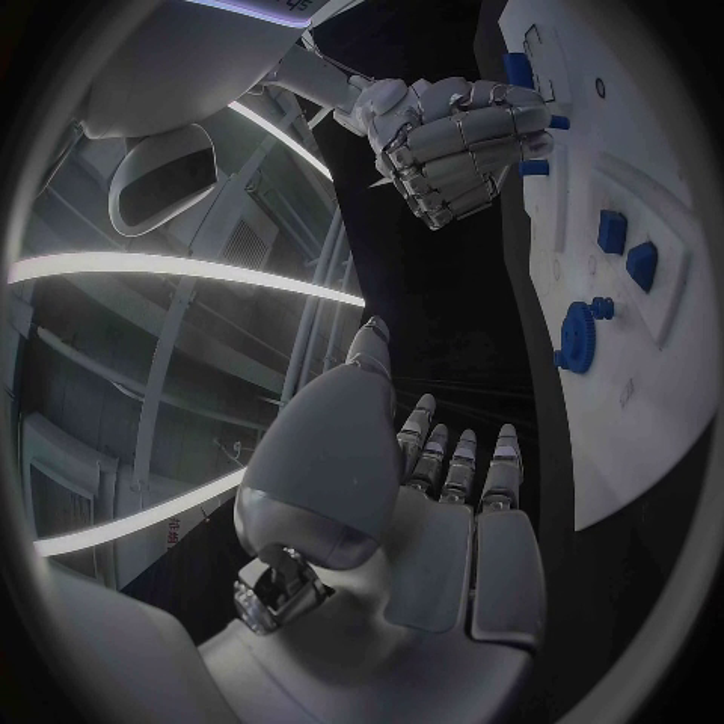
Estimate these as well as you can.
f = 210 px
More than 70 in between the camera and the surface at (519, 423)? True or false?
false
